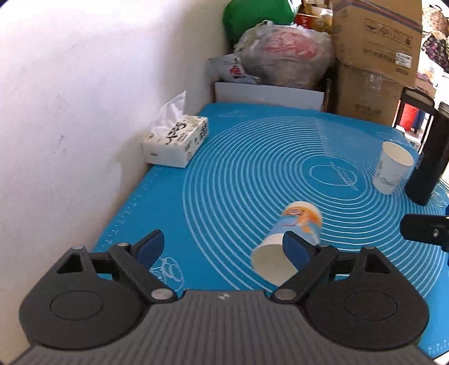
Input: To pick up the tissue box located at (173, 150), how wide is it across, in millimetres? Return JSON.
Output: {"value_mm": 70}
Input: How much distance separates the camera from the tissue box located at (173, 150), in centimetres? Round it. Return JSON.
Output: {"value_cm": 36}
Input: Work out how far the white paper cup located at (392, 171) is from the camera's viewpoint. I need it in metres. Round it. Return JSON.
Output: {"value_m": 0.27}
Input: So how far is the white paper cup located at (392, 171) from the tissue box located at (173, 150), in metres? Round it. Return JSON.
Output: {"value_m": 0.38}
